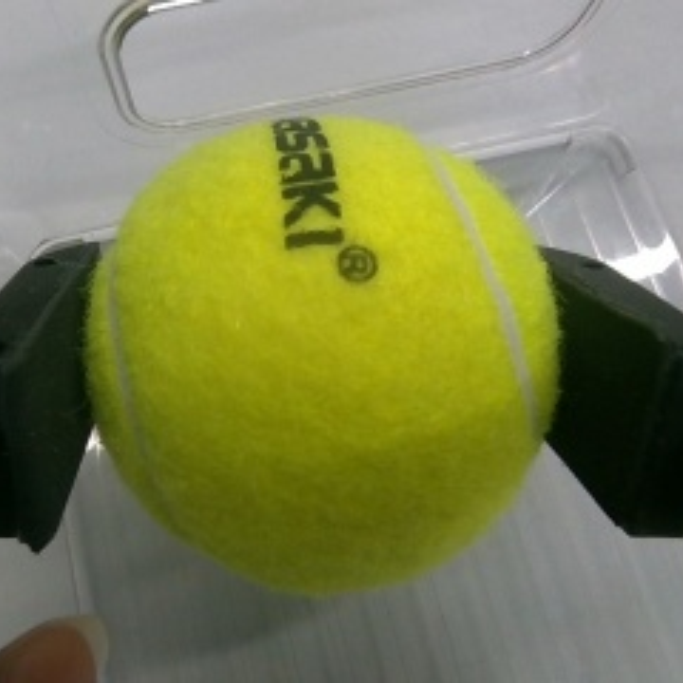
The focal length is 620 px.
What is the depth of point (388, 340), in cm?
7.3
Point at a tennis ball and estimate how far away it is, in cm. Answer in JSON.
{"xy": [323, 334], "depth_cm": 7.3}
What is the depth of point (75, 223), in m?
0.15
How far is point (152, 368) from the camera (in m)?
0.08
